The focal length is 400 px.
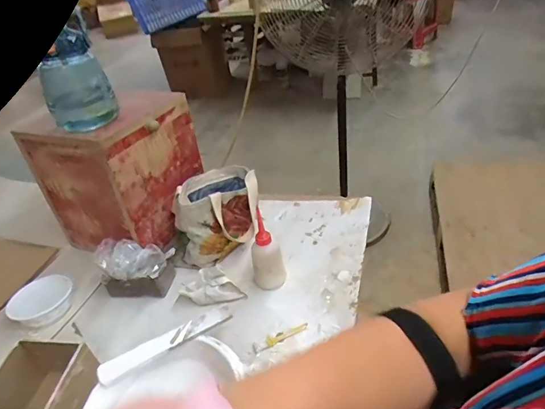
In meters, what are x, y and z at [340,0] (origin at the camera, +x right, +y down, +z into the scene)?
(0.198, -0.595, 1.148)

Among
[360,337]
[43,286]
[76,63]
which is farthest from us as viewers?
[43,286]

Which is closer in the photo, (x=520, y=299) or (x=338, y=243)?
(x=520, y=299)

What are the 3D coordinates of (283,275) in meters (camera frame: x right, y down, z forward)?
(0.020, 0.135, 0.748)

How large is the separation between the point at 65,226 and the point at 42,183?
0.128m

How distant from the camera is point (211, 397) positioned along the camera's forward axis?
0.726 feet

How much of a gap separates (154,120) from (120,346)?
43.1 centimetres

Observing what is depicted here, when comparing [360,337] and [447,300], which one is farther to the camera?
[447,300]

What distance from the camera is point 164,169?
864 mm

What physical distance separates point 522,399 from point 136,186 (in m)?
0.716

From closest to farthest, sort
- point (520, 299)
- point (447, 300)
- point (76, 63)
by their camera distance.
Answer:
point (520, 299), point (447, 300), point (76, 63)

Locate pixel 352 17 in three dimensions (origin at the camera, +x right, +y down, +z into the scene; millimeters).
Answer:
(250, -581, 1222)

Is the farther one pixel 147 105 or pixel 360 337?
pixel 147 105

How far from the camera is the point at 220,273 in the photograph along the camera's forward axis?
76.3 cm

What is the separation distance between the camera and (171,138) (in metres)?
0.848

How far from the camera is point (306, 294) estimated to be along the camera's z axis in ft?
2.552

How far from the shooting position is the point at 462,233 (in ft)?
4.887

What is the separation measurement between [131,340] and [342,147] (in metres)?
1.125

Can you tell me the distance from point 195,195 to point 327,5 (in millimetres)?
763

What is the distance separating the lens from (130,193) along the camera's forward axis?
769 millimetres

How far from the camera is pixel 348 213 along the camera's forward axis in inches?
36.36

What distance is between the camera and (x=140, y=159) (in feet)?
2.589

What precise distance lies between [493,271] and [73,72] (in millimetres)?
1548
